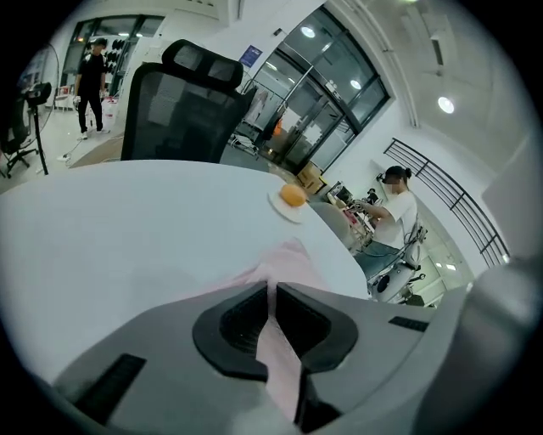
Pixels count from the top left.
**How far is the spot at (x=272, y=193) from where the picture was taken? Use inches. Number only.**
17.3

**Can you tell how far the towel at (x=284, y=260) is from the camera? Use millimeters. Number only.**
263

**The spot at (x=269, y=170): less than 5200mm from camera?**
Yes.

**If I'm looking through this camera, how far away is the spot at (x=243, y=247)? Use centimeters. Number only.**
22.9

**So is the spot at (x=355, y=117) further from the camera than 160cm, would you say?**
Yes.

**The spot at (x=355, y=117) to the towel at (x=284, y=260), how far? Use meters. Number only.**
5.266

